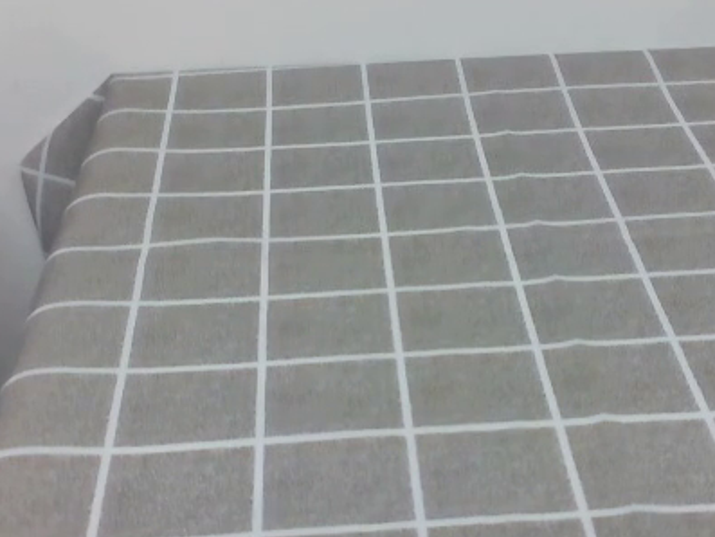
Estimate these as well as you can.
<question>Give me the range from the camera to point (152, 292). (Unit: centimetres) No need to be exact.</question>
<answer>42cm.</answer>
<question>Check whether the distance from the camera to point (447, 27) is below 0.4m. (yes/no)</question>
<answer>No.</answer>
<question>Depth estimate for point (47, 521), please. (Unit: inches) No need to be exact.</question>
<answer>13in.</answer>
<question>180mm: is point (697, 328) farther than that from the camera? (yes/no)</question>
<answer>Yes.</answer>
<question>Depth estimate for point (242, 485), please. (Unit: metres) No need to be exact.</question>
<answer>0.34m.</answer>
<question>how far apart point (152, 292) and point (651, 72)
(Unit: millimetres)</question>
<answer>285mm.</answer>
